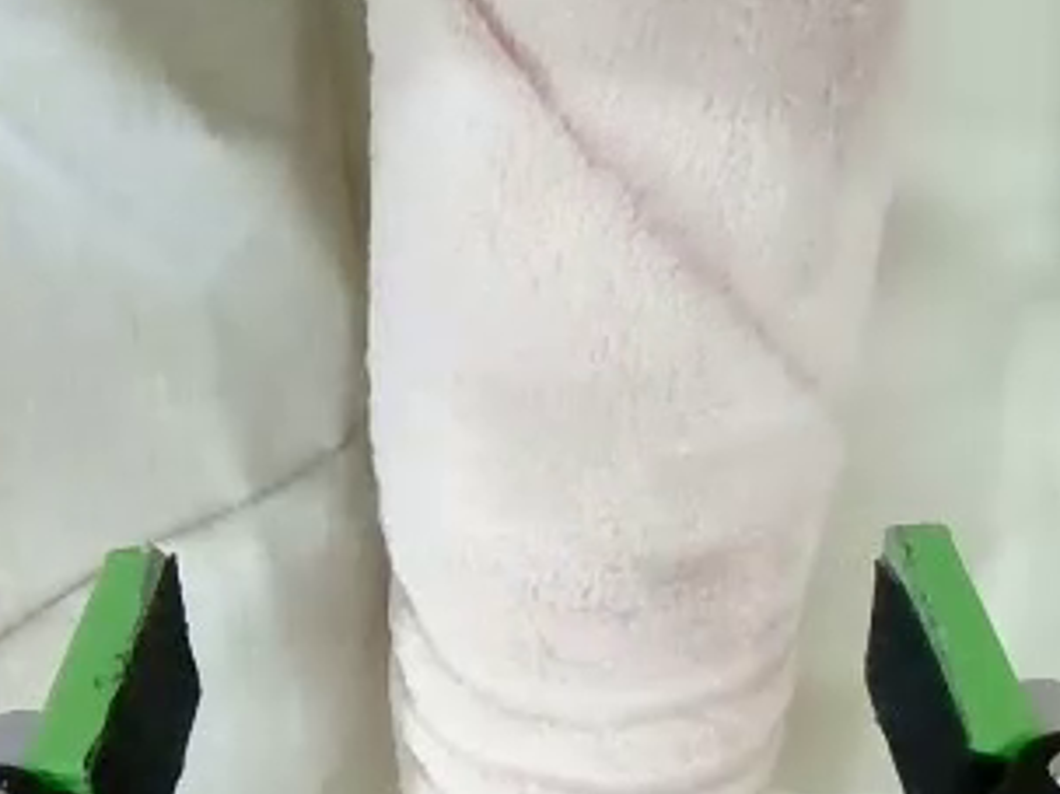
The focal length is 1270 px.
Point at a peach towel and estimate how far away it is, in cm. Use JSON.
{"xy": [617, 313], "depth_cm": 15.7}
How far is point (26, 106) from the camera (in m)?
0.170
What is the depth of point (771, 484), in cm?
17.4
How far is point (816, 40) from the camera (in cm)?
14.5
